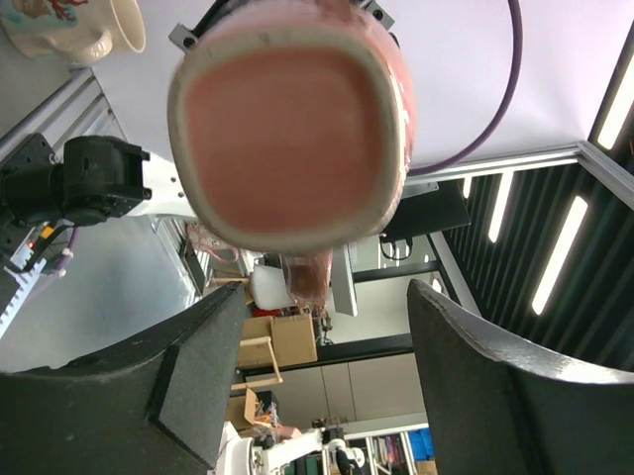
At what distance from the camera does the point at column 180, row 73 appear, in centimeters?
7
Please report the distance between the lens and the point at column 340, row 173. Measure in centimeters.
8
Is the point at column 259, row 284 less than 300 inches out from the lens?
yes
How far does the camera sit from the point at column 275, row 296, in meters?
3.74
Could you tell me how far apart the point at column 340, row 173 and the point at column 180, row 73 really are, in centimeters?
3
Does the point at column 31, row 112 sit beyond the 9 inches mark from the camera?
yes
